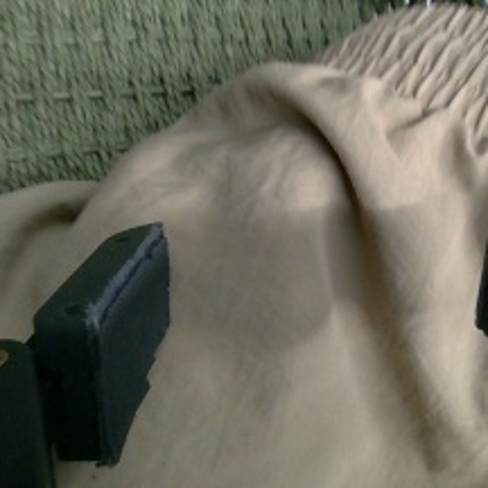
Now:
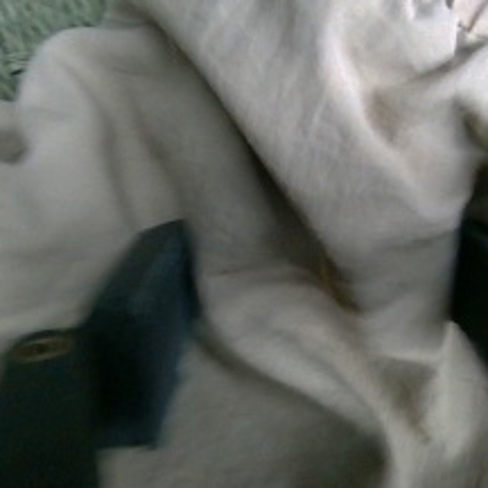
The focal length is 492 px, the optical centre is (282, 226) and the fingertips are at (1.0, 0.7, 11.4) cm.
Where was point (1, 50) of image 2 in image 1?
[78, 138]
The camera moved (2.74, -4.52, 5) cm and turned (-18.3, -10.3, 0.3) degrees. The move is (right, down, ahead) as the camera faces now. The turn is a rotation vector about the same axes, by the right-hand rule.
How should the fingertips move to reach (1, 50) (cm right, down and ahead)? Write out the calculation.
Match in image 1: (78, 138)
Lens distortion: small
Corrected for the turn = (78, 138) rotated by (18.3, 10.3, -0.3) degrees = (158, -29)
Shift in x = 158 - 1 = 157 px
Pixels from centre = 158 - 282 = -124 px
Depth = (focal length * move right - pixels from centre * move ahead) / shift = (492 * 2.74 - (-124) * 5) / 157 = (1348.08 - (-620)) / 157 = 1968.08 / 157 = 12.5 cm
Right of the camera = (x - centre x) * depth / focal length = (1 - 282) * 12.5 / 492 = -7.1 cm
Down from the camera = (y - centre y) * depth / focal length = (50 - 226) * 12.5 / 492 = -4.5 cm
From the fingertips = (right, down, depth) - fingertips = (-7.1, -4.5, 12.5) - (1.0, 0.7, 11.4) = (-8.1, -5.2, 1.1) cm
Between the fingers? no
